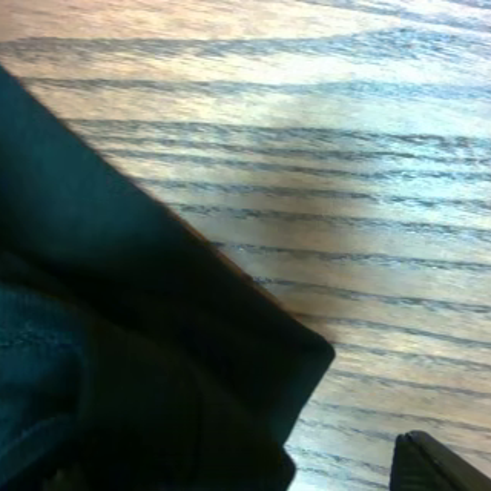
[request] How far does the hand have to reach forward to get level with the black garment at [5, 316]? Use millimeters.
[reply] ~37 millimeters.
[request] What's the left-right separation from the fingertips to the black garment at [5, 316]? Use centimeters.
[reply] Left 6.2 centimeters.
